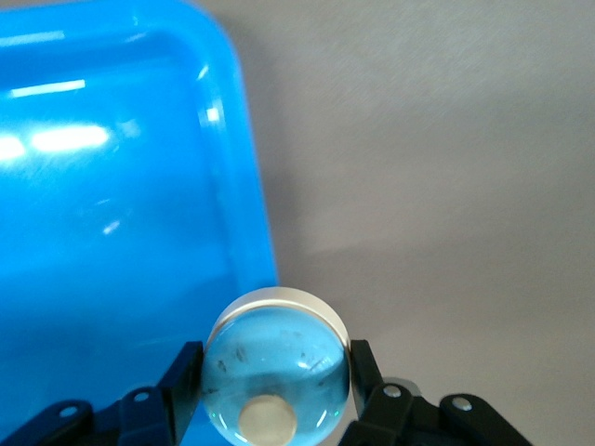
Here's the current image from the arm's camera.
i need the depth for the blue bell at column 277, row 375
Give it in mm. ~123 mm
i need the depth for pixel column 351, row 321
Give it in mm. ~227 mm
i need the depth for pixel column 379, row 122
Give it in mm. ~198 mm
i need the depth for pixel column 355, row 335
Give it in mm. ~230 mm
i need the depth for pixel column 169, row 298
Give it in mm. ~210 mm
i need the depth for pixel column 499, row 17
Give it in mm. ~188 mm
